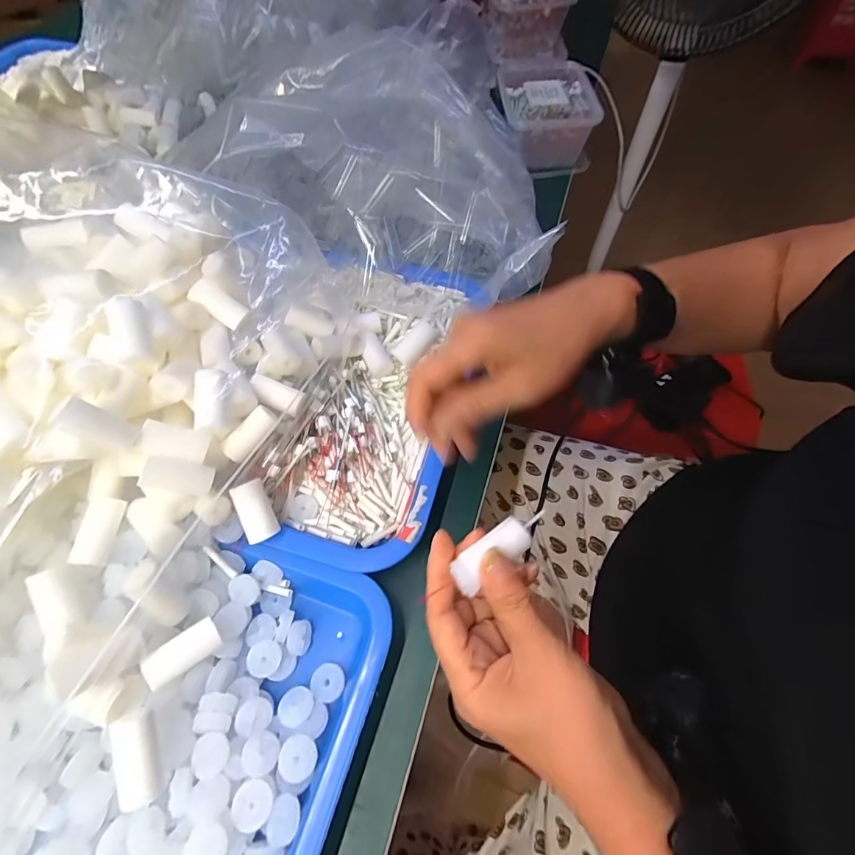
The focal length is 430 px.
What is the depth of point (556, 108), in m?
0.553
